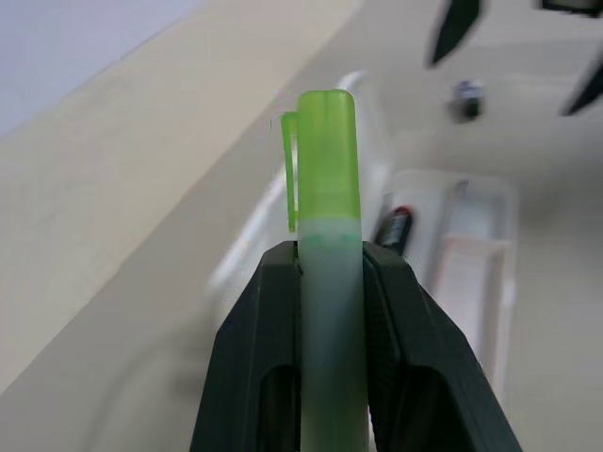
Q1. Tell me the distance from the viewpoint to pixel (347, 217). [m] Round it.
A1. Around 0.09m.

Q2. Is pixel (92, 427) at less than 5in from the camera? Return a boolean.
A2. False

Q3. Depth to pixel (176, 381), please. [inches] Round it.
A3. Around 9in.

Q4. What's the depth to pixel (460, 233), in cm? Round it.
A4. Around 25cm.

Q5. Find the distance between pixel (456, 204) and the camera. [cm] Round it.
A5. Around 27cm.

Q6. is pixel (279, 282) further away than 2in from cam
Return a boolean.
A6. True

